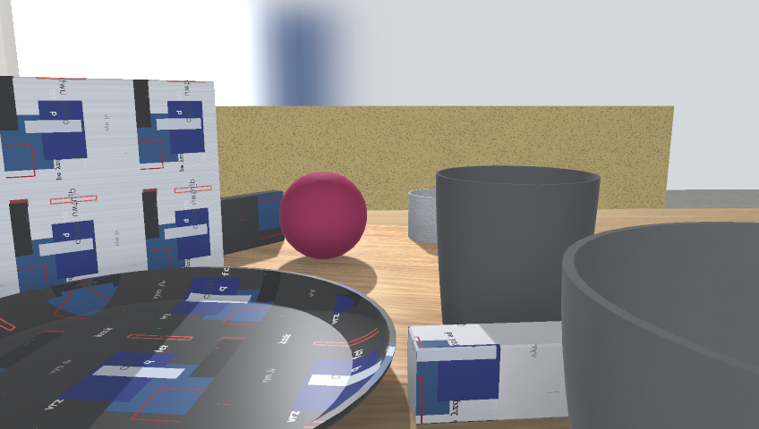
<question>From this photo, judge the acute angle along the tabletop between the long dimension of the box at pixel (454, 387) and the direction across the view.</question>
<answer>5°.</answer>
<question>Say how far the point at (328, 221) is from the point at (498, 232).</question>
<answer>17.5 centimetres.</answer>
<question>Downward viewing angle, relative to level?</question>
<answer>11°.</answer>
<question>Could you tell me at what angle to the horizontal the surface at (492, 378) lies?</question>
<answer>90°.</answer>
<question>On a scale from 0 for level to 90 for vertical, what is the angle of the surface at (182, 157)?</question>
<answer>90°.</answer>
